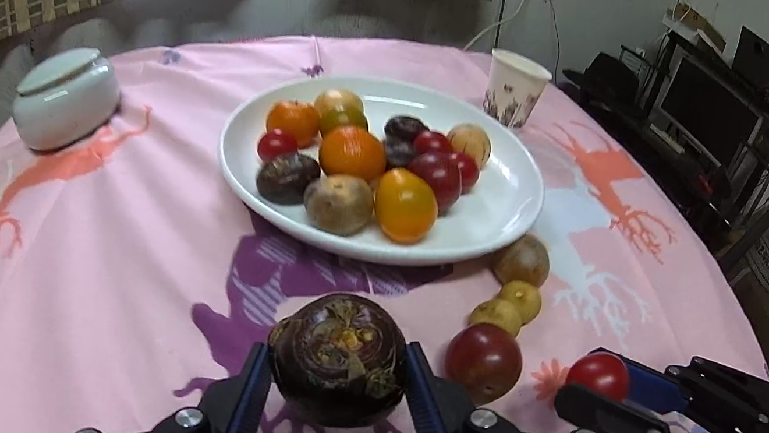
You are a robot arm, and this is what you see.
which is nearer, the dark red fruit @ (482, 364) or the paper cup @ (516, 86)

That would be the dark red fruit.

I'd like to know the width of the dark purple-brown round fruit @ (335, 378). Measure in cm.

It's about 4.3 cm across.

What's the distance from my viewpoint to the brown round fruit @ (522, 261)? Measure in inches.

It's about 7.9 in away.

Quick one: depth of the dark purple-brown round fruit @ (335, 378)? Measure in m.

I'd say 0.099 m.

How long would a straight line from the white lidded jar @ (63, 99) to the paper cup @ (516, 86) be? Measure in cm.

The distance is about 46.8 cm.

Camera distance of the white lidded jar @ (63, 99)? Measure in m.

Close to 0.259 m.

